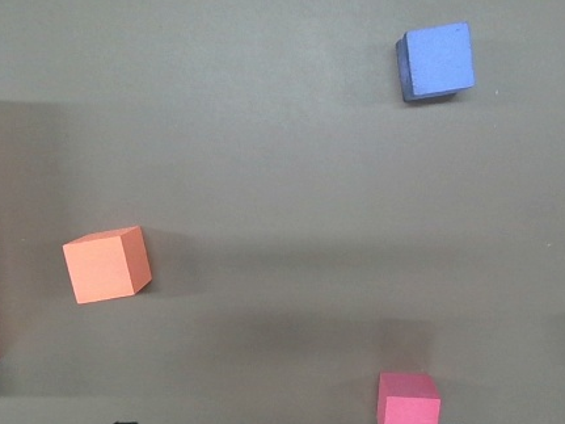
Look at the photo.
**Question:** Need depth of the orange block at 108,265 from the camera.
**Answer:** about 50.6 cm

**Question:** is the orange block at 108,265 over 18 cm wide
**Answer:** no

